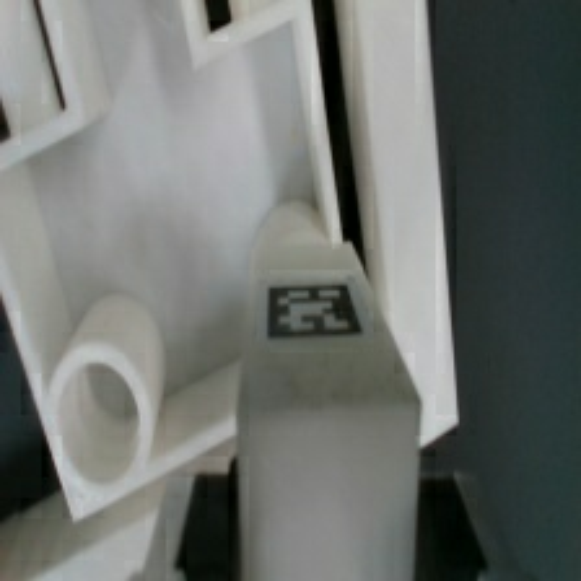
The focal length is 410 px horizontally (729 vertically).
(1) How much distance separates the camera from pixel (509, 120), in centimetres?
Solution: 16.0 cm
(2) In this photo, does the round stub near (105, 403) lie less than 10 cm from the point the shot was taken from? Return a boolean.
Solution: False
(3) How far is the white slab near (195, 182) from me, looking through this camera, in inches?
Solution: 5.9 in
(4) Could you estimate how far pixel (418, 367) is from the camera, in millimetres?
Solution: 142 mm
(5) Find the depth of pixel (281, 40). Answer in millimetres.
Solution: 145 mm
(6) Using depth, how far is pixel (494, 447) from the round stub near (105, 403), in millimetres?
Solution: 167 mm
